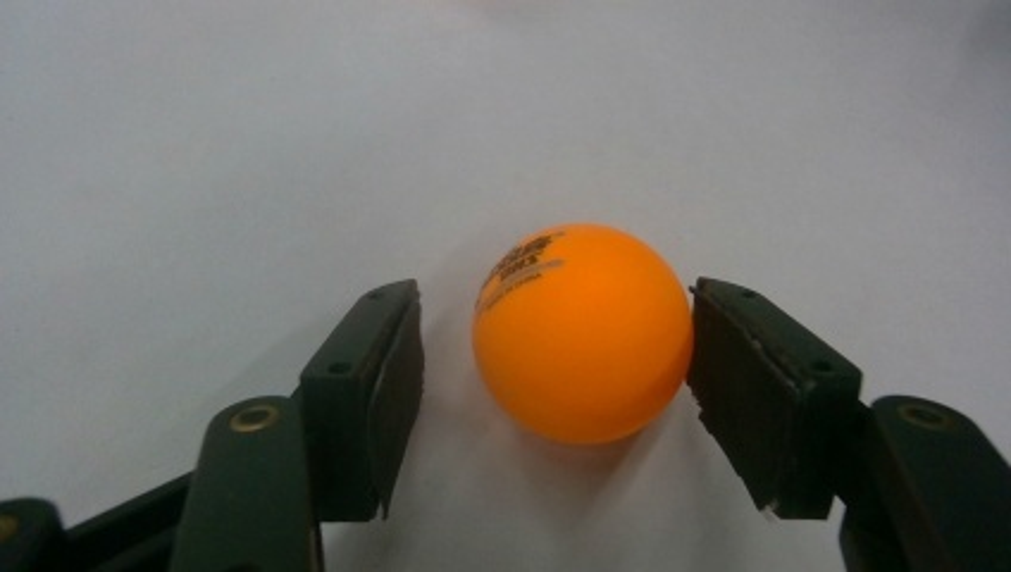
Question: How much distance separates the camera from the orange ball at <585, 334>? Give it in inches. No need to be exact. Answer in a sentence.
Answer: The orange ball at <585, 334> appears at a camera distance of 3 inches.

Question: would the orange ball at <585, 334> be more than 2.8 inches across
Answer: No.

